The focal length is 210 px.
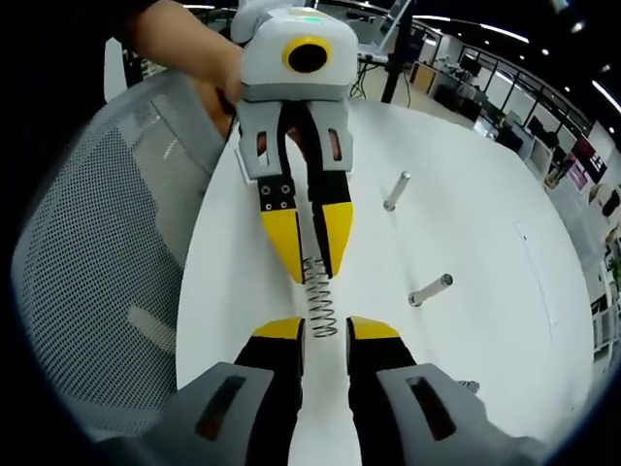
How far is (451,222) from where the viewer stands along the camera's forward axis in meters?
0.259

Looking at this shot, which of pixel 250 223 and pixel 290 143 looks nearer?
pixel 250 223

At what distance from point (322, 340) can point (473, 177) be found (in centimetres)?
44.7

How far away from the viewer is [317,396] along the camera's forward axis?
0.420 ft

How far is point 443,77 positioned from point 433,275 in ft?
17.162

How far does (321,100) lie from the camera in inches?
5.10

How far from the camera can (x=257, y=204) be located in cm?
23.6

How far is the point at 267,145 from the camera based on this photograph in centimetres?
12.2

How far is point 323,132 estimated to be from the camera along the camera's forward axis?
0.133 metres

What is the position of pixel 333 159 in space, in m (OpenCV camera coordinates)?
(0.010, -0.047, 0.134)

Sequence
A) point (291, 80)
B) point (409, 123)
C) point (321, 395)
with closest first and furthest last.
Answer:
point (291, 80) → point (321, 395) → point (409, 123)

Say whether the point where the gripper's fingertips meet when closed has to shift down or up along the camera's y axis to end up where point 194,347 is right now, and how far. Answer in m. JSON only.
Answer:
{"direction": "down", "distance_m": 0.043}

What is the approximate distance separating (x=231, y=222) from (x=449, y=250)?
0.272 meters

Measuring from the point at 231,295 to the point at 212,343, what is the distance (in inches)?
1.96

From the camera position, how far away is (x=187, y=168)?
22.9 cm

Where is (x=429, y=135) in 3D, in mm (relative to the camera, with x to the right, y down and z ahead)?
(282, -240, 432)

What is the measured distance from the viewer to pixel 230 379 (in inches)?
1.98

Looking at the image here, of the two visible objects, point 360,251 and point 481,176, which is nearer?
point 360,251

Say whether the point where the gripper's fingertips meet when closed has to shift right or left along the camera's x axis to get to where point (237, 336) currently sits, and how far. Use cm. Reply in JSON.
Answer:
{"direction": "left", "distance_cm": 7.5}

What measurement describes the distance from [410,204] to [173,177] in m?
0.318

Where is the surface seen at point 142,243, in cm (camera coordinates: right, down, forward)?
(-18.1, 1.4, 15.2)

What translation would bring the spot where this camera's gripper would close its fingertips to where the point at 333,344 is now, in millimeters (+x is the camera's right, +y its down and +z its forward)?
(8, 37, 32)

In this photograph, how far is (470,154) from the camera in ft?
1.402

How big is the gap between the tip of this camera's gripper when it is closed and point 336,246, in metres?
0.052

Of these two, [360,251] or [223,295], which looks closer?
[223,295]

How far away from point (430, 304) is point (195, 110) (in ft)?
1.354

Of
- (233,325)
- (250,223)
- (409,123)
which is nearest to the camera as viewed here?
(233,325)
